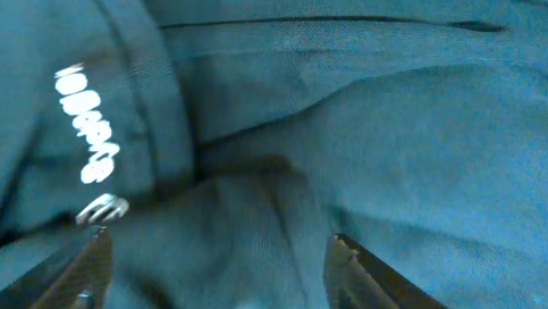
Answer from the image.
if the hand moves 0.1 m straight ahead, does it still fall short of the logo near (90, 140)

no

left or right of the gripper, the logo near (90, 140)?

left

